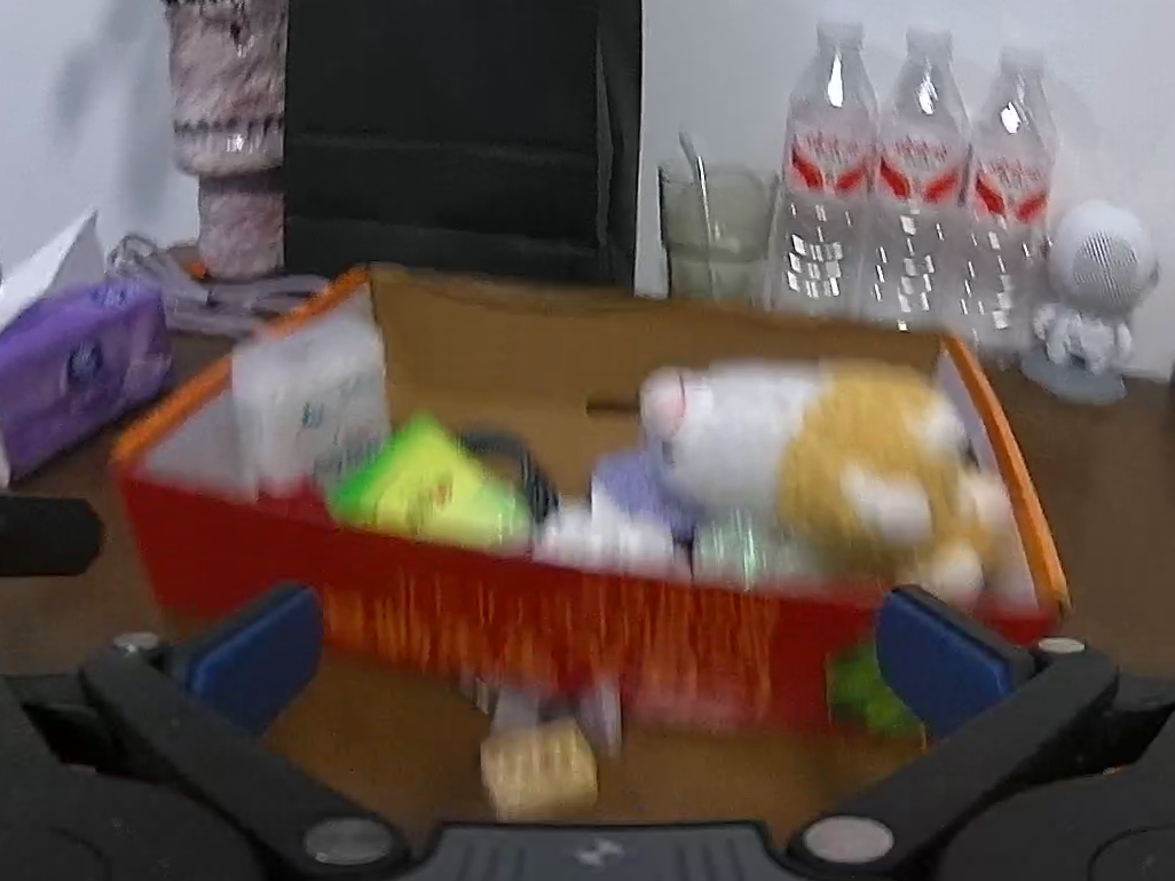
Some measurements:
To shift a zoomed-in viewing window from the plush toy over to the white tissue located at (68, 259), would the window move right or left? -> Left
Would 'it's to the right of the plush toy' be a correct hint for locating the white tissue in this photo? -> No
If a robot cleared objects in order of distance from the camera, nearest first, would the white tissue be cleared before the plush toy? -> No
